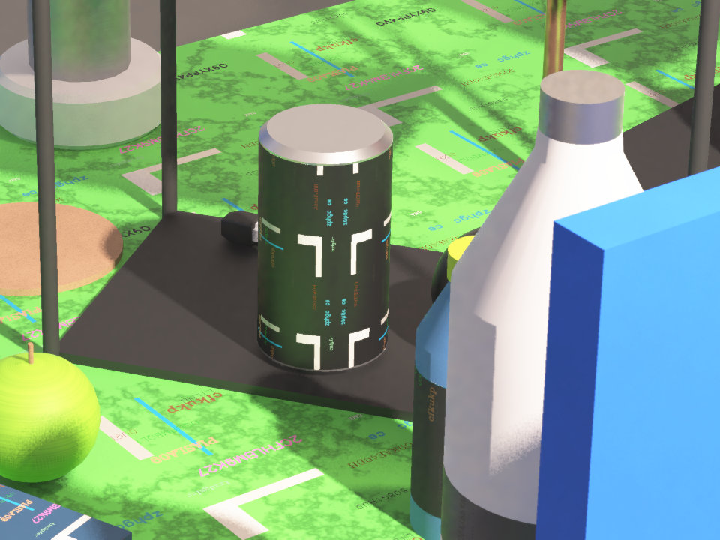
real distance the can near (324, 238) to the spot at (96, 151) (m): 0.32
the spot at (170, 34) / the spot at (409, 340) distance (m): 0.22
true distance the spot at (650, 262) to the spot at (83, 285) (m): 0.85
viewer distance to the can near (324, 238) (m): 1.46
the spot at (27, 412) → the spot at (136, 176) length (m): 0.35
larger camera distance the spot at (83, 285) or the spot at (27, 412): spot at (83, 285)
